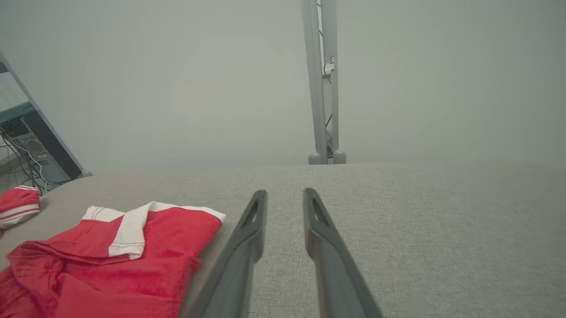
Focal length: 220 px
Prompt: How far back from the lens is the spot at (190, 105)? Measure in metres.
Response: 0.663 metres or so.

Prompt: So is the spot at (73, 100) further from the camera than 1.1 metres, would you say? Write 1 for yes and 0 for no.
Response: 0

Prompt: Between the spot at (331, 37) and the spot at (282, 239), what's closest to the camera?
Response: The closer one is the spot at (282, 239).

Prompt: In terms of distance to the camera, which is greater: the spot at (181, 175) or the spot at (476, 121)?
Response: The spot at (476, 121) is more distant.

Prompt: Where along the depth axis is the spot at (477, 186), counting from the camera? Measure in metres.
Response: 0.284 metres, roughly.

